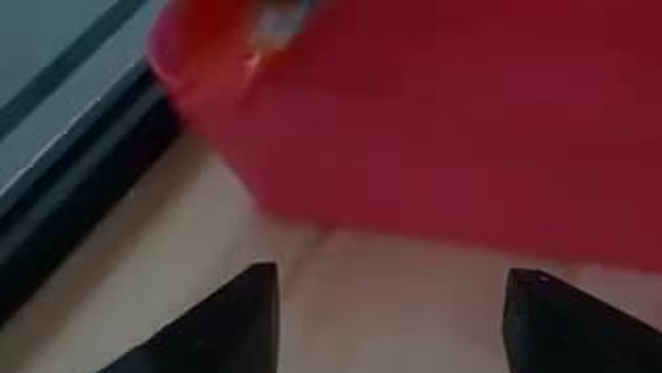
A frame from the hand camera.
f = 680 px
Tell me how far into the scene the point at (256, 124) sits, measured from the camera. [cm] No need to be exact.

around 16 centimeters

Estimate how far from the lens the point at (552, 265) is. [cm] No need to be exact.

around 19 centimeters

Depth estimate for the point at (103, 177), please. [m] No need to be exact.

around 0.21 meters

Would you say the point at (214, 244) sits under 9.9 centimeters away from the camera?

no

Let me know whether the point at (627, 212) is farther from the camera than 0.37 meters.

no

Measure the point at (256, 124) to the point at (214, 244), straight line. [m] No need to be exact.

around 0.06 meters

